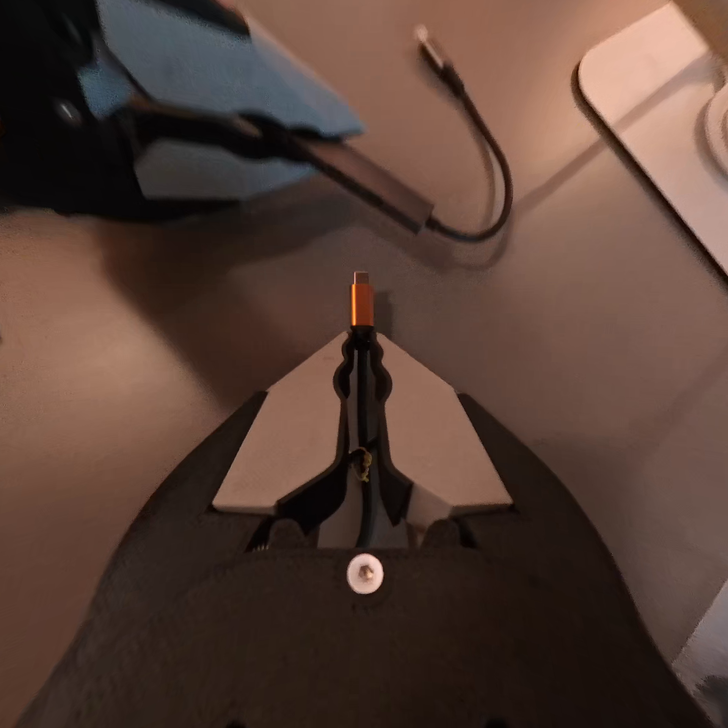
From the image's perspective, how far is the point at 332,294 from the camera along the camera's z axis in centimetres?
16.8

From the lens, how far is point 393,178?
14.5 cm

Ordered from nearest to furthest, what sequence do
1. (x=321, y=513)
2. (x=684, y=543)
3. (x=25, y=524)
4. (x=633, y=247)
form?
(x=321, y=513) < (x=25, y=524) < (x=684, y=543) < (x=633, y=247)

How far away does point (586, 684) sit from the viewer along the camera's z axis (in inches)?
1.55

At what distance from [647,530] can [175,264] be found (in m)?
0.29

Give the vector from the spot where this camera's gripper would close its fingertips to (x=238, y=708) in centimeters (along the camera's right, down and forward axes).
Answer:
(-1.5, 5.7, -11.5)

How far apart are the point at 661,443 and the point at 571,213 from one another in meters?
0.14

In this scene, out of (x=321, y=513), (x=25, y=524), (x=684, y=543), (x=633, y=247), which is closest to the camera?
(x=321, y=513)

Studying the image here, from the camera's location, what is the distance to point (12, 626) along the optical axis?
133 mm

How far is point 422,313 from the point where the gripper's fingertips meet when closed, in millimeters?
41

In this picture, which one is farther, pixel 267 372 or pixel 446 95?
pixel 446 95

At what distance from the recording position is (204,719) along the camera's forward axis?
0.04 meters

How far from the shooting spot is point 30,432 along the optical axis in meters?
0.14

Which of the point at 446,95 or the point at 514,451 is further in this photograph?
the point at 446,95

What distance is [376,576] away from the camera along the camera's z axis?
51 millimetres

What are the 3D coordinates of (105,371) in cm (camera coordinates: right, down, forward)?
(-12.8, 0.4, 15.1)

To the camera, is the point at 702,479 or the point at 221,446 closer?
the point at 221,446

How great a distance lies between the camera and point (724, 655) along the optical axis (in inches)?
6.23

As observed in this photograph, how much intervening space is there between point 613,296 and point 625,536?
0.14 metres

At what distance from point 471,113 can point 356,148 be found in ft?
0.25

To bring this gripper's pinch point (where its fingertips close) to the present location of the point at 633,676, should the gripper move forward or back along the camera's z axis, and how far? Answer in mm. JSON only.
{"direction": "back", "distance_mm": 112}

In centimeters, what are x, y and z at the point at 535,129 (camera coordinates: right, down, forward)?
(10.9, -14.9, 19.5)

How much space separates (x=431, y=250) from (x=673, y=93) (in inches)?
8.06

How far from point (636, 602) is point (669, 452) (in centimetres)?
8.2

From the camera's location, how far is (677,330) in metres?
0.18

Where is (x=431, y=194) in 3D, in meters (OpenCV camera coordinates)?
(0.040, -0.101, 0.182)

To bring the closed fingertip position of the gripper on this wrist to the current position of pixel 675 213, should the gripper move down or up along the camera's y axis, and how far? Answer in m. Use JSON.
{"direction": "up", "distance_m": 0.082}
